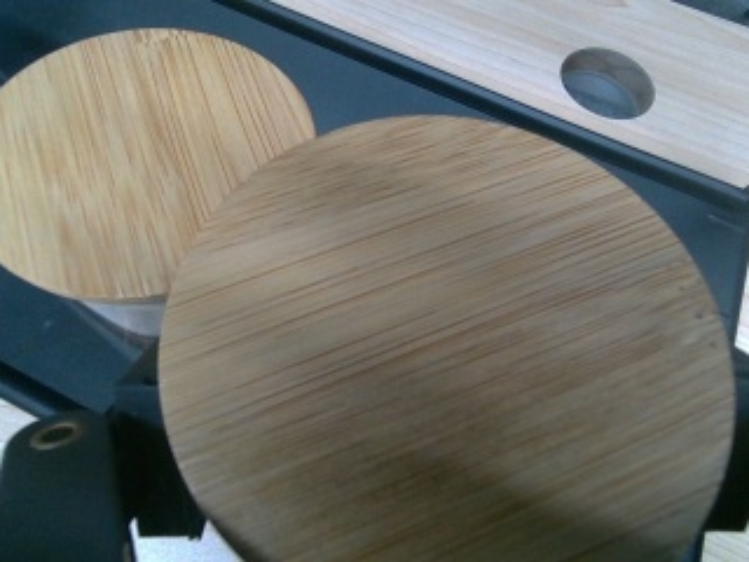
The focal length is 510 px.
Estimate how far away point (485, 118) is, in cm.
23.1
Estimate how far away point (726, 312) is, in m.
0.195
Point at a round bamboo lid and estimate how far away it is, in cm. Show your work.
Position in the image: (448, 371)
Opposite edges: (162, 338), (724, 338)
Size in the image = 724 - 162 = 562 px
True size: about 6.6 cm
Depth = focal length * true size / size in the image = 510 * 6.6 / 562 = 6.0 cm
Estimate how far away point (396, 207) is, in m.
0.066
